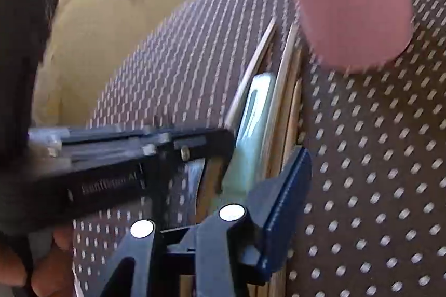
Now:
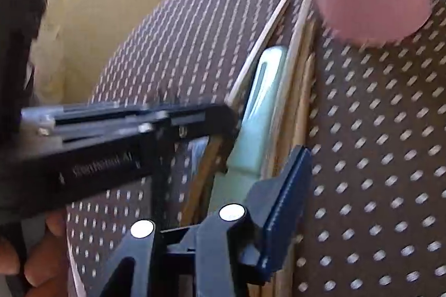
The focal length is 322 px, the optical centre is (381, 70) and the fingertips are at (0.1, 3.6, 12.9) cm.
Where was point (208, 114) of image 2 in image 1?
[208, 137]
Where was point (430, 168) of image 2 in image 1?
[412, 185]
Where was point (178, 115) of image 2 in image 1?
[179, 138]
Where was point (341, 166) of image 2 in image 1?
[328, 185]
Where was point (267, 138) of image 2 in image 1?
[259, 160]
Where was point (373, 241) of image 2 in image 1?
[359, 255]
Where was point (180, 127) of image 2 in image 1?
[182, 150]
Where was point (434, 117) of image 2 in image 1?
[415, 137]
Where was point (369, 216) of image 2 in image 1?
[355, 231]
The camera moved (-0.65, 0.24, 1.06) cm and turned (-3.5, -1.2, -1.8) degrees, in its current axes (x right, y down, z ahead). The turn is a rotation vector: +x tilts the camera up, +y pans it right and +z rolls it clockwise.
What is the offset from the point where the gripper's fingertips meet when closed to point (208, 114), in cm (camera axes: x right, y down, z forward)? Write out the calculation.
Same point in image 1: (208, 137)
Lens distortion: too large to triangulate
Estimated depth ≈ 15.7 cm
Right of the camera ≈ -9.5 cm
Down from the camera ≈ 2.4 cm
Offset = (right, down, depth) - fingertips = (-9.5, 2.4, 15.7) - (0.1, 3.6, 12.9) = (-9.6, -1.2, 2.8) cm
Would closing now pinch that exact spot? no
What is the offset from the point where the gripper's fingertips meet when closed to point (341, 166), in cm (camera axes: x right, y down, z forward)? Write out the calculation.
Same point in image 1: (328, 185)
Lens distortion: small
Without the rotation = (328, 185) rotated by (3.5, 1.2, 1.8) degrees = (333, 161)
Disparity in x = 333 - 341 = -8 px, too small to triangulate
Estimated depth ≈ 16.0 cm
Right of the camera ≈ -2.1 cm
Down from the camera ≈ 5.0 cm
Offset = (right, down, depth) - fingertips = (-2.1, 5.0, 16.0) - (0.1, 3.6, 12.9) = (-2.2, 1.4, 3.1) cm
Would closing now pinch that exact spot? no
